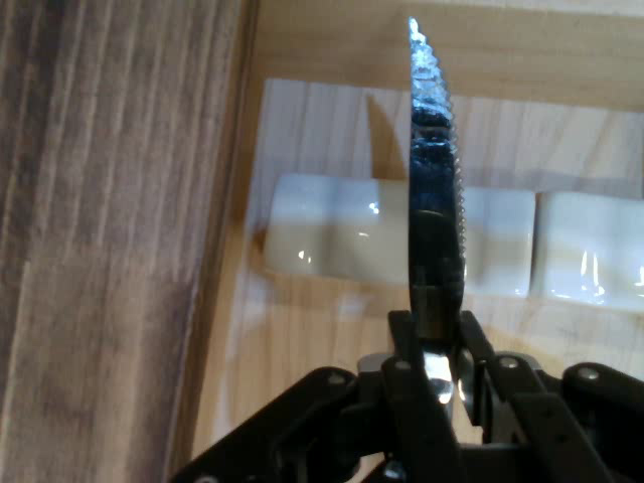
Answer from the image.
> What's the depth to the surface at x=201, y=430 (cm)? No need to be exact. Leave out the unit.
27
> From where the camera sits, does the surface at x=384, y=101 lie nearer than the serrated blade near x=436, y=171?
No
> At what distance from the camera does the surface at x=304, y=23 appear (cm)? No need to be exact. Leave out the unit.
20
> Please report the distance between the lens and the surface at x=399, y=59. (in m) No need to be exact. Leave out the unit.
0.22
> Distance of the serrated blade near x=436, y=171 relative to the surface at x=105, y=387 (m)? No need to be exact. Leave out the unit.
0.10
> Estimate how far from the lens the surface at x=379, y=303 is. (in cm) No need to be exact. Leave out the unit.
26
